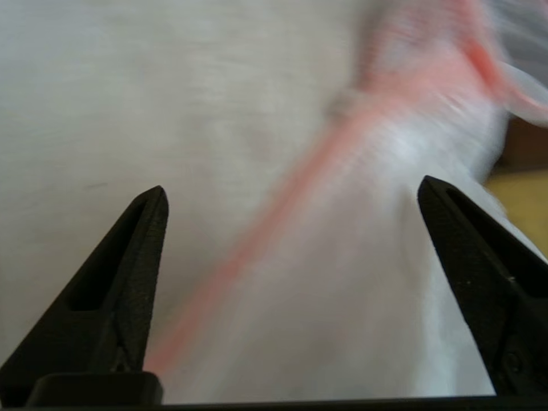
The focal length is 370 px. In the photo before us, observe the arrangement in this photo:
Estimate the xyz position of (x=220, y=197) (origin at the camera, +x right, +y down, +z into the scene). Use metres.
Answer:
(-0.054, -0.008, 0.364)

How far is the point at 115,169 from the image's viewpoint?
0.931 feet

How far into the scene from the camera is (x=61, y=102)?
25.6cm

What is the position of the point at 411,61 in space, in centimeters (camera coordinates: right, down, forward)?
(19.7, -20.5, 53.8)

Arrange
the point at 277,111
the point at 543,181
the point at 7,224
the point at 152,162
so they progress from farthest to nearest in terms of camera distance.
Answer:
the point at 543,181 > the point at 277,111 > the point at 152,162 > the point at 7,224

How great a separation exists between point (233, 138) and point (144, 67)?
0.357 ft

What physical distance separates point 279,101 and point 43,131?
25.4 cm

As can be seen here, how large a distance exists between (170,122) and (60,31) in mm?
103

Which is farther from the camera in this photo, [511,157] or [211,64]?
[511,157]

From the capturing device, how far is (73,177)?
0.262 m

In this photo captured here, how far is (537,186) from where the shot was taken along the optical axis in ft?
2.207

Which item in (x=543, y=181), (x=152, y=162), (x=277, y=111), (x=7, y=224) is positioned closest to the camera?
(x=7, y=224)

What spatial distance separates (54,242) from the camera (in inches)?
9.94

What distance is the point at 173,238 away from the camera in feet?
1.076

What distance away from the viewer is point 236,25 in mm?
383

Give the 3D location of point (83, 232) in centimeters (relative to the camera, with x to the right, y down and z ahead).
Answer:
(-14.0, 2.0, 26.6)

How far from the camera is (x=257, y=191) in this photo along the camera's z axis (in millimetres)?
402

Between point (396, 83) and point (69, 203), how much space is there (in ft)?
1.454

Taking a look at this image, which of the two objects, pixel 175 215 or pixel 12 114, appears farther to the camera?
pixel 175 215

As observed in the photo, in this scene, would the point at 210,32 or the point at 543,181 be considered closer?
the point at 210,32

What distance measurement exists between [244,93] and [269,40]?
8.0cm

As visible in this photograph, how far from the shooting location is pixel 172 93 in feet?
1.061

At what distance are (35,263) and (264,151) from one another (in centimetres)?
24.5
